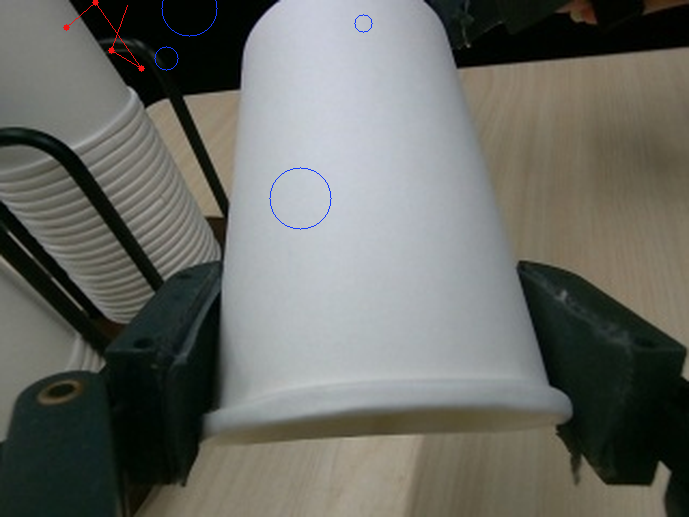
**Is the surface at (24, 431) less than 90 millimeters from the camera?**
yes

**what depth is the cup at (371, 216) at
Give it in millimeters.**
approx. 66 millimeters

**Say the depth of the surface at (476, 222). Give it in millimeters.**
approx. 73 millimeters

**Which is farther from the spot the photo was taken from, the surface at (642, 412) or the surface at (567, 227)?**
the surface at (567, 227)

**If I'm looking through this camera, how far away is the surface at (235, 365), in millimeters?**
approx. 69 millimeters

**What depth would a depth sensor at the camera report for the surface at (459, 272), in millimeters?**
approx. 66 millimeters

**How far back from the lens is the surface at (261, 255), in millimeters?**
approx. 70 millimeters

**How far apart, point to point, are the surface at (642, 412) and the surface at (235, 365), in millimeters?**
approx. 57 millimeters

